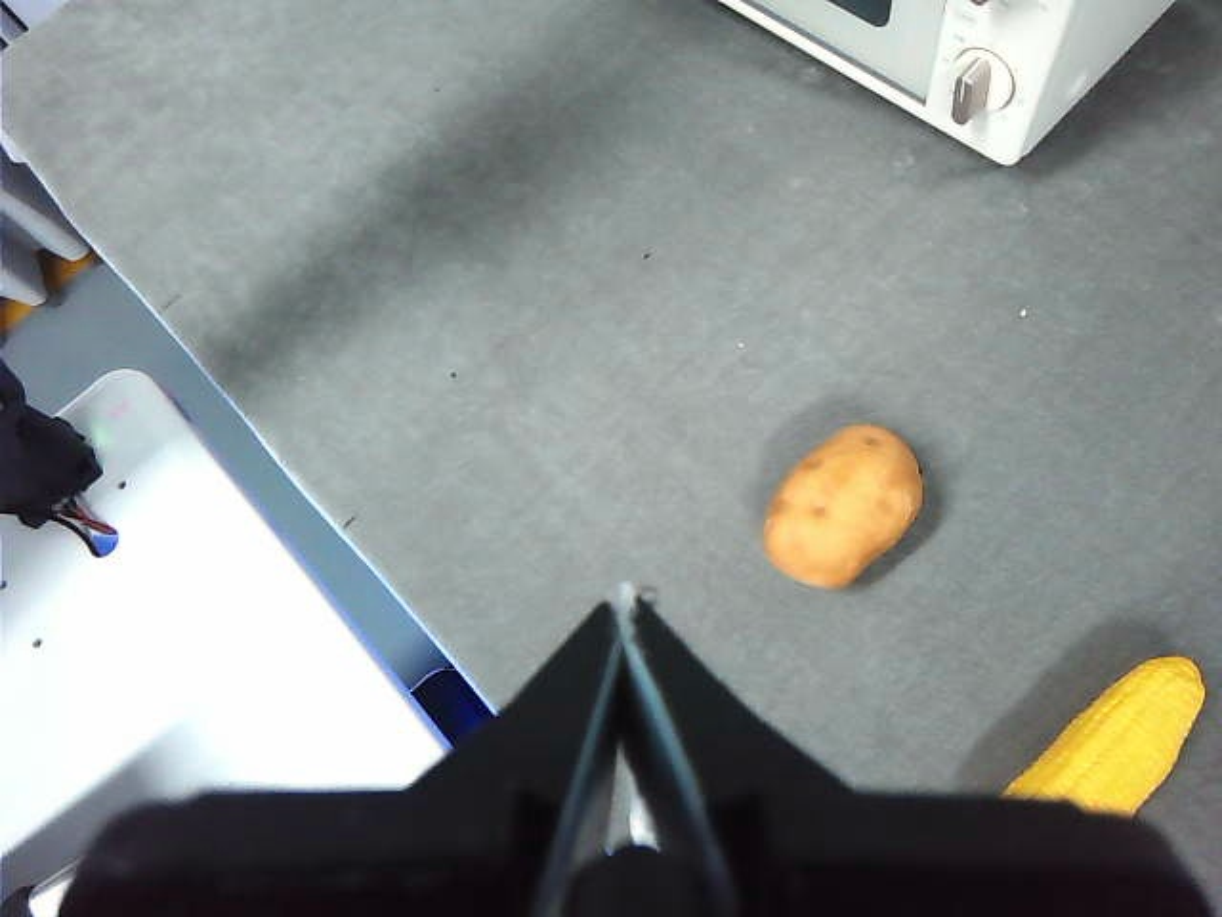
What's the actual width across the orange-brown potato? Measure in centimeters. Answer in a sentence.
I'd estimate 6.2 cm.
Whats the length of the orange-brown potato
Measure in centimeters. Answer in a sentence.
I'd put the orange-brown potato at 9.1 cm.
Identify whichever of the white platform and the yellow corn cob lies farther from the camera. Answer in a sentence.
The white platform lies farther out.
